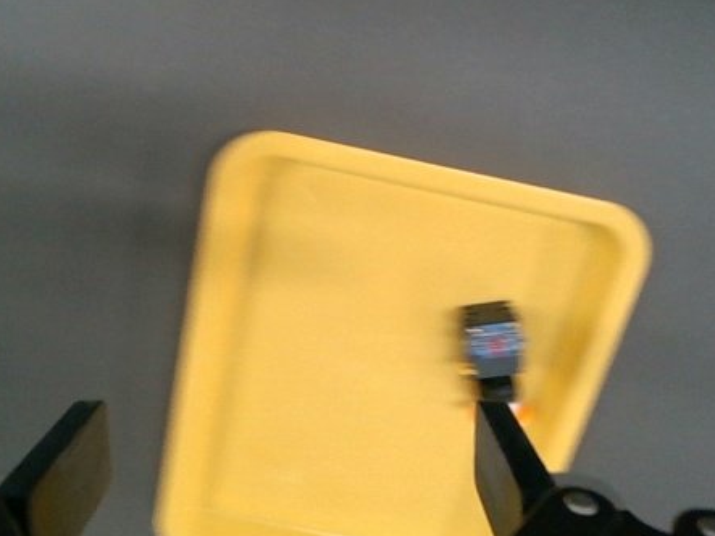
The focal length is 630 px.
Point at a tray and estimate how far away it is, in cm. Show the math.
Position in the image: (349, 346)
Endpoints: (181, 336), (584, 422)
Apparent span = sqrt((584 - 181)^2 + (422 - 336)^2) = 412 px
Real span: about 26.8 cm
Depth = focal length * real span / apparent span = 630 * 26.8 / 412 = 41.0 cm
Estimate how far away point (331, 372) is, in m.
0.43
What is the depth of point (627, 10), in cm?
35.7
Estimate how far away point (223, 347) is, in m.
0.42
